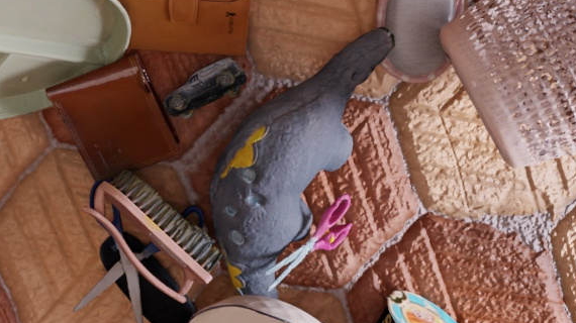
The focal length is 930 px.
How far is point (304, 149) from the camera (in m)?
0.90
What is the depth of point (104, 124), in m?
0.93
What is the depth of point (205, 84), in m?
0.93
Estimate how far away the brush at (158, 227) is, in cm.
94.7
